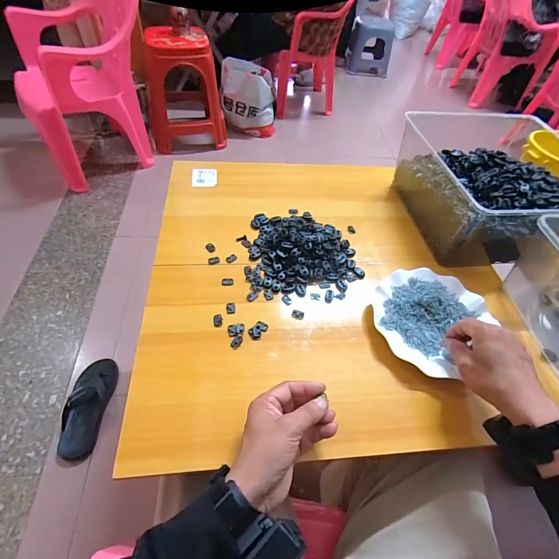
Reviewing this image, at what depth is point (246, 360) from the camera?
448mm

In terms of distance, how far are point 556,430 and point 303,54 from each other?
6.761 feet

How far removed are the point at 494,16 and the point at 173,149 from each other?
2177 millimetres

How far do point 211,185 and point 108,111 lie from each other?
102.1 cm

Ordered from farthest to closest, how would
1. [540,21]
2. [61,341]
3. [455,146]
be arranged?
1. [540,21]
2. [455,146]
3. [61,341]

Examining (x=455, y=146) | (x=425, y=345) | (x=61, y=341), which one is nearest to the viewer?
(x=425, y=345)

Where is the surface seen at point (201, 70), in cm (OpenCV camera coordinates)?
(-35.0, -94.0, 148.1)

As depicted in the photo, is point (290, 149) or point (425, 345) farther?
point (290, 149)

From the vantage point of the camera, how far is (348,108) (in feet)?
7.396

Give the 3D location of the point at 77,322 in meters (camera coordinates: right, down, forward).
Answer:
(-0.617, 0.133, 1.009)

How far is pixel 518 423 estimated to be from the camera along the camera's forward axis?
333 millimetres

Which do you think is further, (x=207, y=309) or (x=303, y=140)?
(x=303, y=140)

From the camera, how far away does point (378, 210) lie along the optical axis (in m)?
0.699

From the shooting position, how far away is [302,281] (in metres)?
0.532

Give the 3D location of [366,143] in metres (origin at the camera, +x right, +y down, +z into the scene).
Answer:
(0.474, -0.735, 1.788)

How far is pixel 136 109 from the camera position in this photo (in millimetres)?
1428

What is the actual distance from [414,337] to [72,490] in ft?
2.627

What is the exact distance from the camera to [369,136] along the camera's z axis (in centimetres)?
185.4

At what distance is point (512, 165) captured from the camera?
63.9 cm

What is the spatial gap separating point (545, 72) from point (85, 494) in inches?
119.31

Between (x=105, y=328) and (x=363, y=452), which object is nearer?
(x=363, y=452)

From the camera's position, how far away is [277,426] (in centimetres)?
33.0

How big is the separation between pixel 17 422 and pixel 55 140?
1.031m
